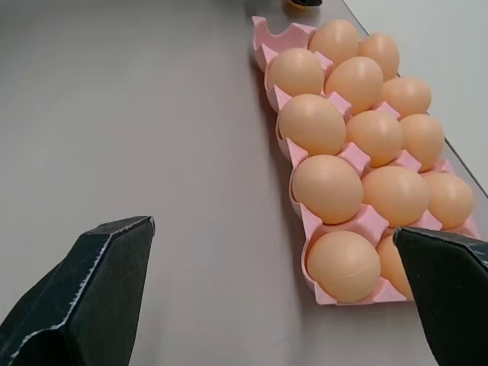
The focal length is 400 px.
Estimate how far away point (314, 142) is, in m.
0.243
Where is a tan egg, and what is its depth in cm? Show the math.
Location: (397, 192)
Edges: (372, 171), (421, 215)
Size in the image = √((421 − 372)² + (215 − 171)²) = 66 px
Real size ≈ 4.0 cm
Depth = focal length × real size ÷ size in the image = 400 × 4.0 ÷ 66 = 24.2 cm
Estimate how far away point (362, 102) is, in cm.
29.1
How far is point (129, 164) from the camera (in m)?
0.234
